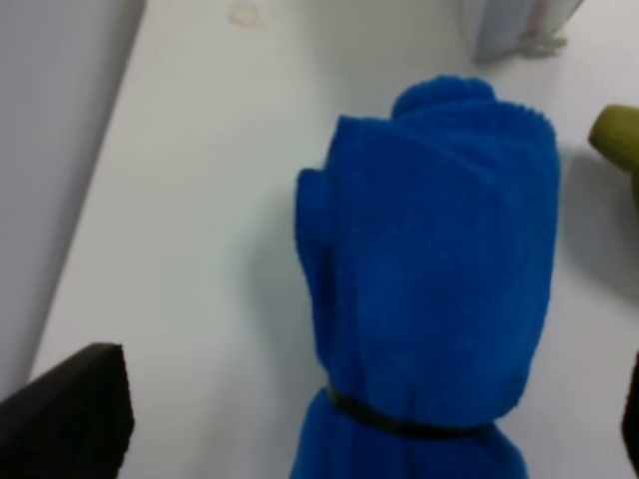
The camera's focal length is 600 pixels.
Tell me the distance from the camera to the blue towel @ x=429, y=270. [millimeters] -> 123 millimeters
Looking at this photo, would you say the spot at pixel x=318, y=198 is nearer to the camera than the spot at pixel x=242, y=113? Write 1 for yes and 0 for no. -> 1
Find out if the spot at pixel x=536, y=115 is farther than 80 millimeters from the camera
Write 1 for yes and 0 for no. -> 1
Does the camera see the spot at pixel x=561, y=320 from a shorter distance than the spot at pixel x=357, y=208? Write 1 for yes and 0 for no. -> 0
